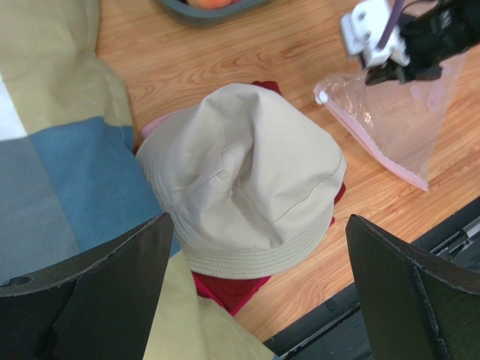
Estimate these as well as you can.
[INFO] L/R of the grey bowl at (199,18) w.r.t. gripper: Left
